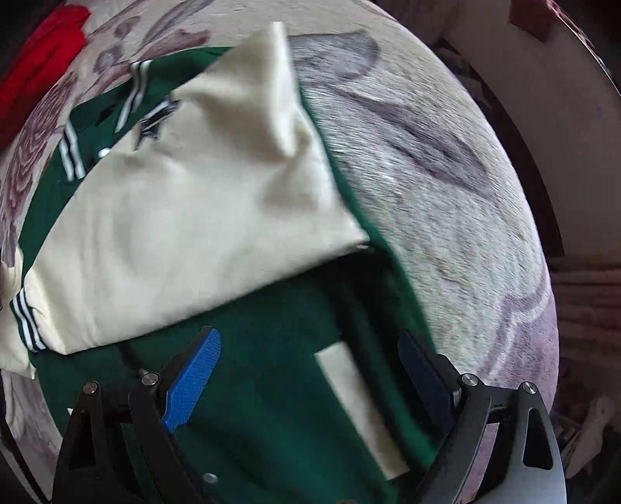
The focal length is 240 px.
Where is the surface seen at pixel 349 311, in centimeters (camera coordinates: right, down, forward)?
(3.0, 3.8, 17.3)

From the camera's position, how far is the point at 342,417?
0.545 ft

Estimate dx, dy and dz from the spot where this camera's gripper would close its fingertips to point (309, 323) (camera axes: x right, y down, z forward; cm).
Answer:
(-0.1, 1.0, 4.3)

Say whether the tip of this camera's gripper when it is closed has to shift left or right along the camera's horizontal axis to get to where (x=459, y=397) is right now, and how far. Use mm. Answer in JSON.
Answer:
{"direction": "right", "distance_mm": 47}

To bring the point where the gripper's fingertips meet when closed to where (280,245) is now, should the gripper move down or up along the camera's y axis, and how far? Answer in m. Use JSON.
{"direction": "up", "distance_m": 0.047}

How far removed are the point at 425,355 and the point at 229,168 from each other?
18.5cm

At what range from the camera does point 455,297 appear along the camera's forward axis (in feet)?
0.574

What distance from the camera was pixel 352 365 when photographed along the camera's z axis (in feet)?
0.558

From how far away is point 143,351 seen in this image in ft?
0.547

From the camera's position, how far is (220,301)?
0.170 m

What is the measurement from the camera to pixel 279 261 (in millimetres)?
171

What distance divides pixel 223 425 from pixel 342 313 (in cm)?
14.2

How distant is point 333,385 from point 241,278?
0.109 m

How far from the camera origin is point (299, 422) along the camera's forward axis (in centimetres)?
16.4

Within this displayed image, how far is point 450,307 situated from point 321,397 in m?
0.129

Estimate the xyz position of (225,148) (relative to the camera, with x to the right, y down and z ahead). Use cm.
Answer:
(-7.0, -9.5, 17.8)

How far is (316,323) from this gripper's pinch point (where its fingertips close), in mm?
44

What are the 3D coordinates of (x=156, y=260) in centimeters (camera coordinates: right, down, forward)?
(-12.6, 0.0, 16.8)

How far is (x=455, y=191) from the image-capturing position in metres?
0.184

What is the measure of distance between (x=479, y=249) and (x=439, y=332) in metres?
0.086

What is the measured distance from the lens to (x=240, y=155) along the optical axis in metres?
0.178

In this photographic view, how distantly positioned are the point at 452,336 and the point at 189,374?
197 millimetres
